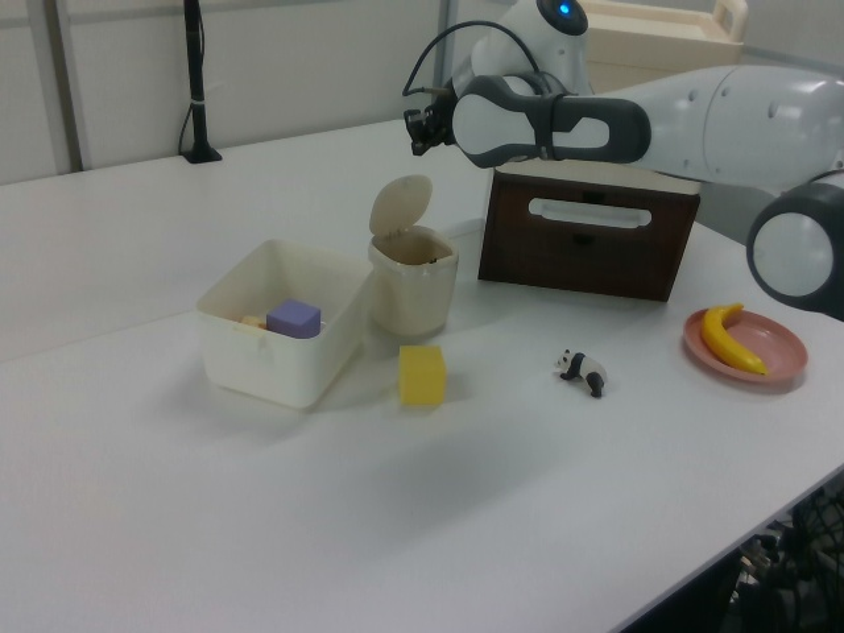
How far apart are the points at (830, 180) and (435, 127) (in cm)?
58.4
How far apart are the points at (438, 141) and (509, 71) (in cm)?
23.3
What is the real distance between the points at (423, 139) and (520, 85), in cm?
29.3
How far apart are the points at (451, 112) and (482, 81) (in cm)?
18.1
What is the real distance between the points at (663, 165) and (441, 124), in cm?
41.5
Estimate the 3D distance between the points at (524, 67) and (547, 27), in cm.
6.2
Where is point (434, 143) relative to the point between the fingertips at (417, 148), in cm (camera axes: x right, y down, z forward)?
2.5, 0.0, -3.9
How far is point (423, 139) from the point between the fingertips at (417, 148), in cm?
4.8
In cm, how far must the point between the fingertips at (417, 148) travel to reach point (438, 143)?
4.9
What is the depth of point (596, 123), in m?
0.784
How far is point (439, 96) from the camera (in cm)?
108.3
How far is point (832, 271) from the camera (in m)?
0.613
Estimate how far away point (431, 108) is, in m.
1.102
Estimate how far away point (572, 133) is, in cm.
80.6
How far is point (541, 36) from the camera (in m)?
0.902
